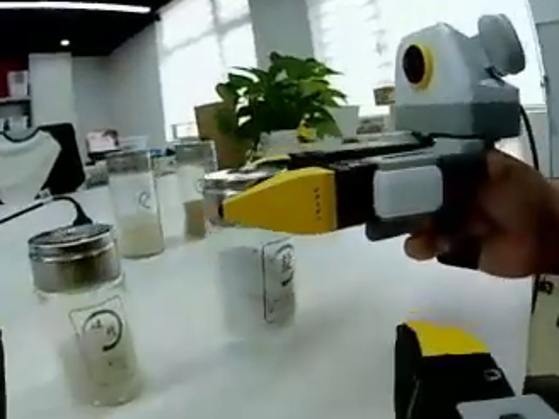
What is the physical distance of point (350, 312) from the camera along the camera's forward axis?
24.2 cm

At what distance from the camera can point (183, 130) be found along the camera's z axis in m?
3.991

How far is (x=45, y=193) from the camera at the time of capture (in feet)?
3.264

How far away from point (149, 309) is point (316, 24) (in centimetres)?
281.0

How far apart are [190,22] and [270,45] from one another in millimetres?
1295

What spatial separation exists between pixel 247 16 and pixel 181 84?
4.143 ft

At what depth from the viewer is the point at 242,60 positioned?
10.436ft

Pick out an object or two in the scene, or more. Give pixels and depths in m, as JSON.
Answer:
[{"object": "potted plant", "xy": [280, 96], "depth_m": 1.003}, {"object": "bottle", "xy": [254, 266], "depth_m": 0.169}]

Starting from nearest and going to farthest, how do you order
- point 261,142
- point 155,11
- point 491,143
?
point 491,143, point 261,142, point 155,11

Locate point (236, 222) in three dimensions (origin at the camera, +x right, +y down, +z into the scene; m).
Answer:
(-0.018, 0.005, 0.150)

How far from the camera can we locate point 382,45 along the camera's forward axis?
7.545 ft

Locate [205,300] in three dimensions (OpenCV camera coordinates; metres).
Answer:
(-0.056, 0.073, 0.273)

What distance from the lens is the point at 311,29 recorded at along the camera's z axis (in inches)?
101.81

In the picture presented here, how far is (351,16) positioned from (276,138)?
6.386 ft

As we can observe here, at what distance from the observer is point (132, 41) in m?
4.302

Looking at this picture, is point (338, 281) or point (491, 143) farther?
point (338, 281)

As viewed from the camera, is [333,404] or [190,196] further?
[190,196]

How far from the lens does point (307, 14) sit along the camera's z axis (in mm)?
2567
